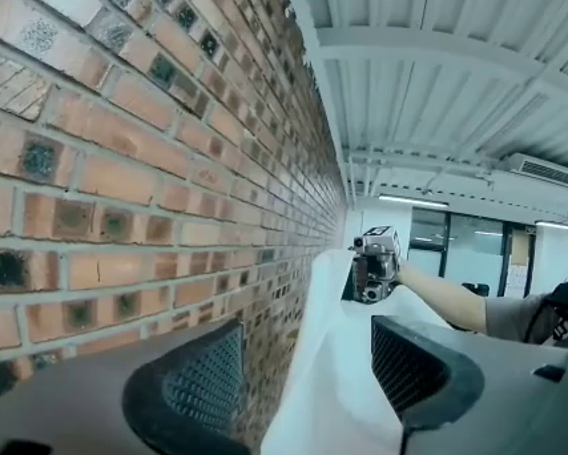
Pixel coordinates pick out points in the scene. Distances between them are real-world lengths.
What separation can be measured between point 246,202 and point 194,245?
7.94 inches

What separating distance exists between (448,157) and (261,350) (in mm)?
2892

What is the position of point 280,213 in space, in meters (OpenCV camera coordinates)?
(-0.016, -0.054, 0.770)

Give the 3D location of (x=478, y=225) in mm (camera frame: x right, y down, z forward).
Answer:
(4473, -11, 3421)

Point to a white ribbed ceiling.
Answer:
(484, 19)

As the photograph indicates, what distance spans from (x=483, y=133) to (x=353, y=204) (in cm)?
271.2

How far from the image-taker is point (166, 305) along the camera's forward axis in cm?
33.2

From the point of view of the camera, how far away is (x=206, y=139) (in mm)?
371

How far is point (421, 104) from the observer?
54.12 inches

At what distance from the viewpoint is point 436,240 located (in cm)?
369.1

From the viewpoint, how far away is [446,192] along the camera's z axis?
11.287 ft

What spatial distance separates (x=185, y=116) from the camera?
1.024ft

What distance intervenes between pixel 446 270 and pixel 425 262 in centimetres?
57.6

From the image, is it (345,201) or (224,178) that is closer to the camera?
(224,178)

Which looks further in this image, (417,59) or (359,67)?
(359,67)

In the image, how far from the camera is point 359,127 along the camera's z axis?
204.2 centimetres

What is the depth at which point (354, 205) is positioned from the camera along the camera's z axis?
394.5cm

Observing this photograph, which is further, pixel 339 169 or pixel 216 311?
pixel 339 169
